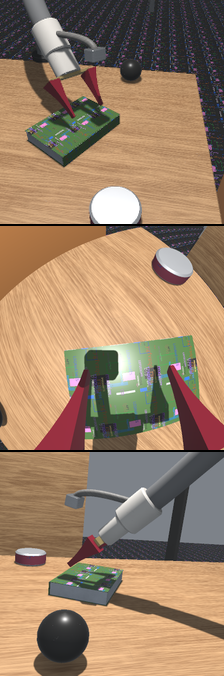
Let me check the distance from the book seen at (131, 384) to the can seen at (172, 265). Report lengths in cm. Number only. 21.0
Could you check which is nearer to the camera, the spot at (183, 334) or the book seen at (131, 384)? book seen at (131, 384)
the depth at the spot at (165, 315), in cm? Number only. 19.5
